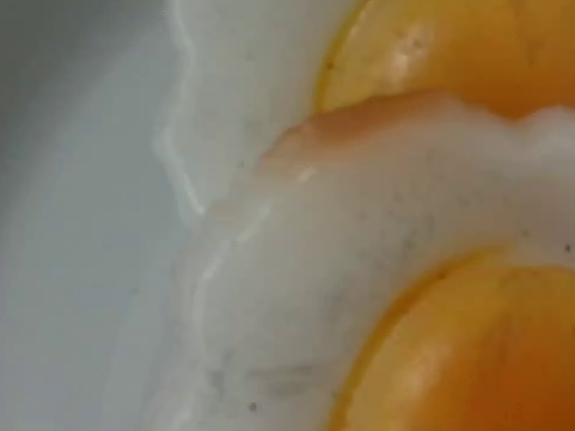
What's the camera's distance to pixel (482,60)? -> Approx. 11.9 cm
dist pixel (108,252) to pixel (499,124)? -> Approx. 5.4 cm
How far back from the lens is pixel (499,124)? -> Approx. 11.5 cm
